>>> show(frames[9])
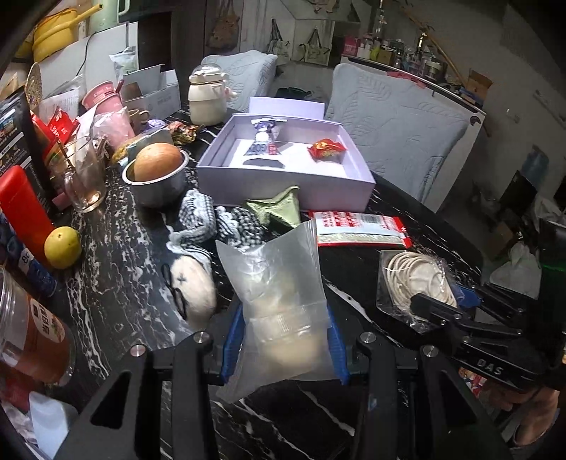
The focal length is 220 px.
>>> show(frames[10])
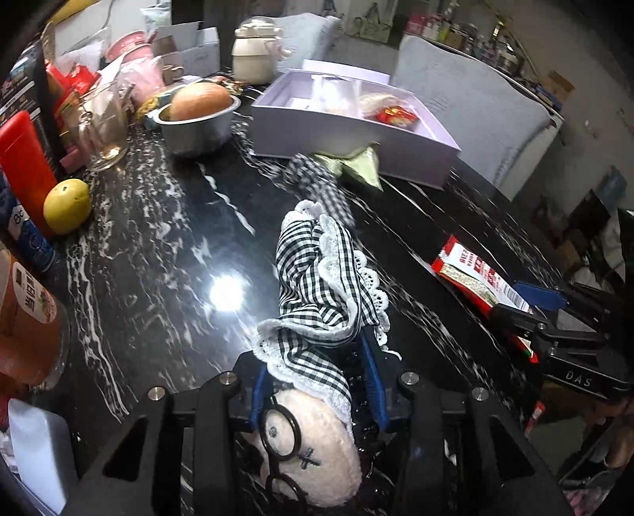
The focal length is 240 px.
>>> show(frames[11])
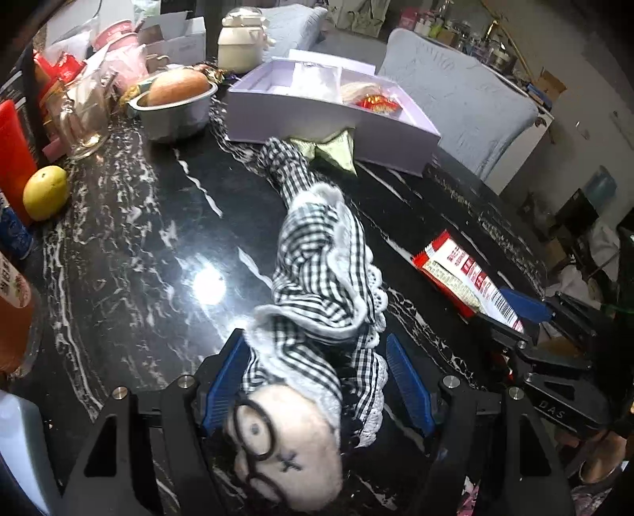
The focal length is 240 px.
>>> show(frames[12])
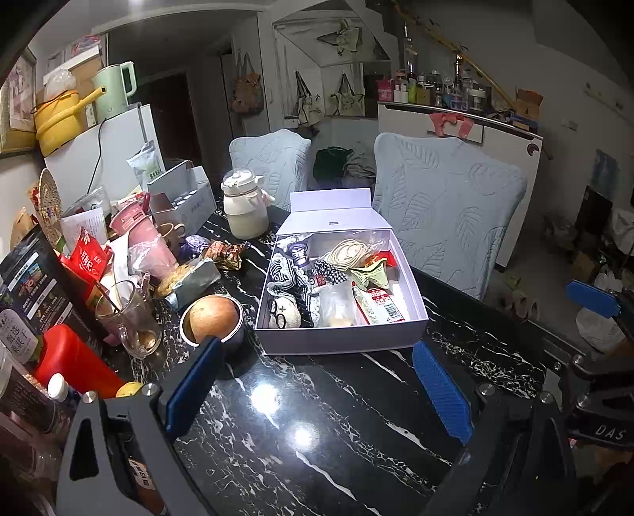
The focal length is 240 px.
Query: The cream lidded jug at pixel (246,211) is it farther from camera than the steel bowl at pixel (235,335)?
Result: yes
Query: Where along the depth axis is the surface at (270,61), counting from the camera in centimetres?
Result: 140.8cm
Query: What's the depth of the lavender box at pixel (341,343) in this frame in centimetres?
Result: 30.2cm
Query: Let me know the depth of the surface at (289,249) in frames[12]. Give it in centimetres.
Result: 41.5cm
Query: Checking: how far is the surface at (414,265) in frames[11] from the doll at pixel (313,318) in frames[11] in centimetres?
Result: 11.5cm
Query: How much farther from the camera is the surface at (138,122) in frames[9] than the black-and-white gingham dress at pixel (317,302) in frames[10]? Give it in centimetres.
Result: 30.4cm
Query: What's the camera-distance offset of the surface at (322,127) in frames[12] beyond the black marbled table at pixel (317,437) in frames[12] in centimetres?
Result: 183.0cm
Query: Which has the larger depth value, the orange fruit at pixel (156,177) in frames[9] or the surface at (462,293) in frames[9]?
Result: the orange fruit at pixel (156,177) in frames[9]
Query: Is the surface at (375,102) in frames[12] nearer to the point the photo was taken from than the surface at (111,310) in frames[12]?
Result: no
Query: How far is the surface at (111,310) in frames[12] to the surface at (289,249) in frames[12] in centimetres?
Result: 33.6cm
